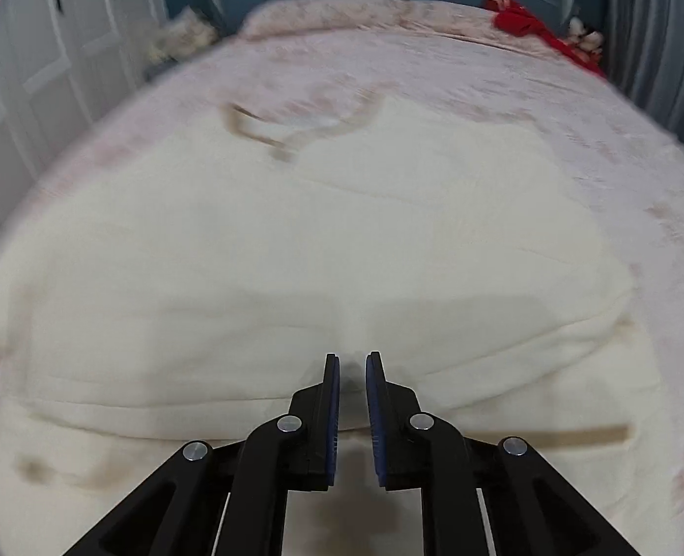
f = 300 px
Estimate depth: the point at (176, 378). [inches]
5.4

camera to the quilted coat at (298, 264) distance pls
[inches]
7.0

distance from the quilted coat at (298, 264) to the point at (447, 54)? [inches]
30.8

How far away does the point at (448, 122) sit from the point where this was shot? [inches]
10.2

